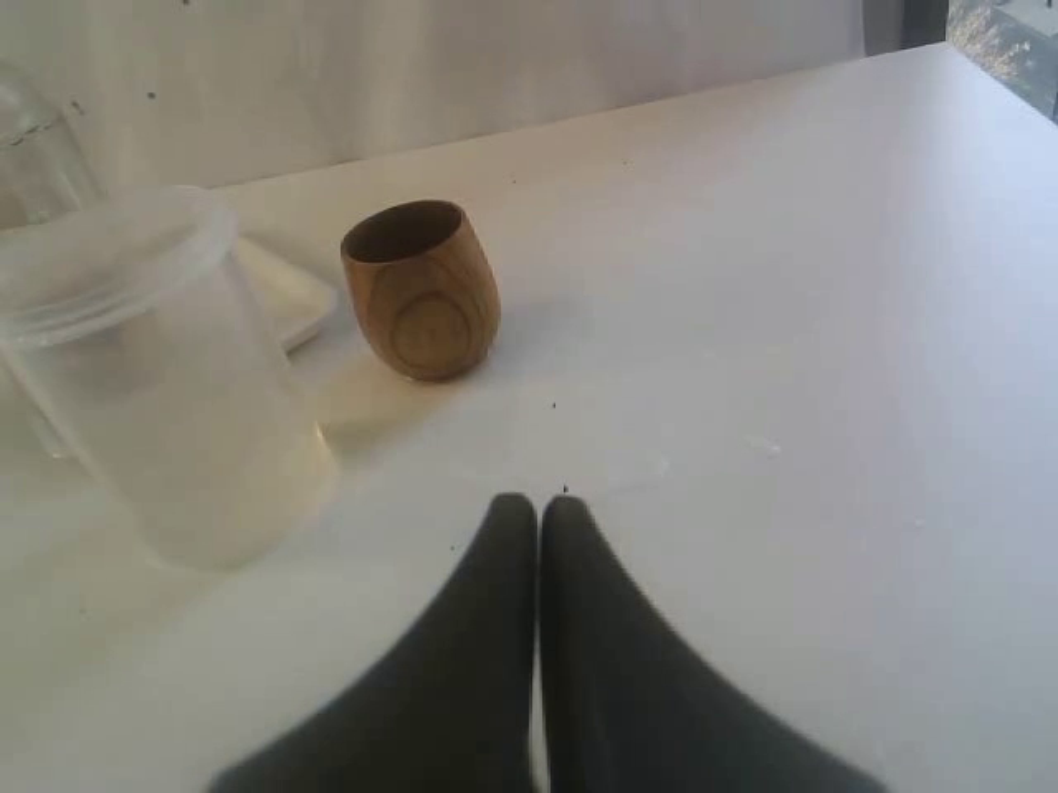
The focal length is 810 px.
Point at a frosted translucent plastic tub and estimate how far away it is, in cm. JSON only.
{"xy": [138, 337], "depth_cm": 31.7}
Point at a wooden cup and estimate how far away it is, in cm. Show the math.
Position in the image: (424, 293)
Opposite edges: (395, 207), (451, 376)
Span in the image = sqrt((451 - 395)**2 + (376 - 207)**2) = 178 px
Real span ~ 10.2 cm
Distance from the camera = focal length * real span / span in the image = 810 * 10.2 / 178 = 46.4 cm
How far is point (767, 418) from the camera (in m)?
0.38
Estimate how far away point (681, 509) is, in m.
0.35
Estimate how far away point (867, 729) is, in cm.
25.9
